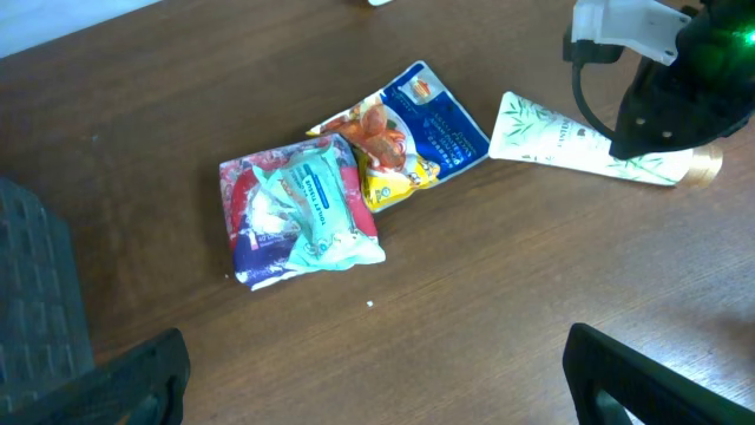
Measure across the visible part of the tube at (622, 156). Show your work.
Actual size ~ 23.1 cm
Edge pixels: (495, 123), (711, 180)
Size in the image = sqrt((711 - 495)**2 + (180 - 123)**2) = 223 px
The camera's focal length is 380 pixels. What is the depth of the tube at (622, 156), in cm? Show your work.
Depth = focal length * actual size / size in the image = 380 * 23.1 / 223 = 39.4 cm
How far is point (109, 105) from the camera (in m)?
0.461
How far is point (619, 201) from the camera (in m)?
0.406
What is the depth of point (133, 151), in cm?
44.2
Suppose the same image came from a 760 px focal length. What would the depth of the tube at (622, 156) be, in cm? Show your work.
Depth = focal length * actual size / size in the image = 760 * 23.1 / 223 = 78.7 cm
